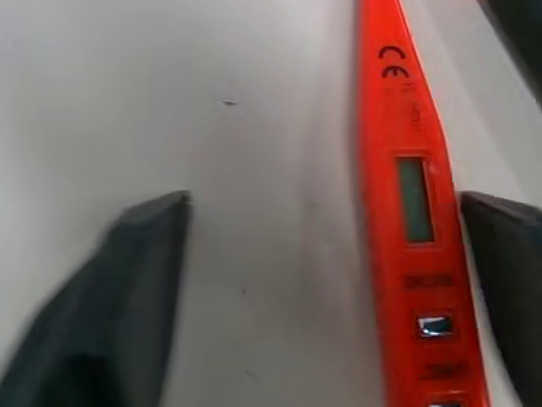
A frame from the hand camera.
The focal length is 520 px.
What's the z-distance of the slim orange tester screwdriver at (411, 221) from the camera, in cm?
Approximately 9.4cm.
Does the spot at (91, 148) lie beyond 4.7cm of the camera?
Yes.
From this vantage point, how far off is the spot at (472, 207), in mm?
Approximately 98mm.
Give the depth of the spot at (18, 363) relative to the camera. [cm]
Approximately 6.4cm.
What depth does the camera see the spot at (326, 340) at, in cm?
Approximately 9.5cm.
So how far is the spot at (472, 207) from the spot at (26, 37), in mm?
Approximately 97mm.
